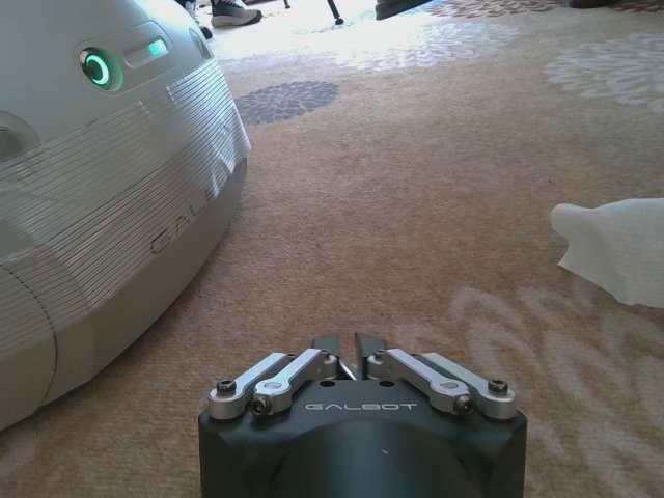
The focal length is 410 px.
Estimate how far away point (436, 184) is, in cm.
46.0
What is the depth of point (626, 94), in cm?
57.8
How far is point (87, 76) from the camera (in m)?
0.251
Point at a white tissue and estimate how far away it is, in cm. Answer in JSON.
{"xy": [616, 238], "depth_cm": 27.3}
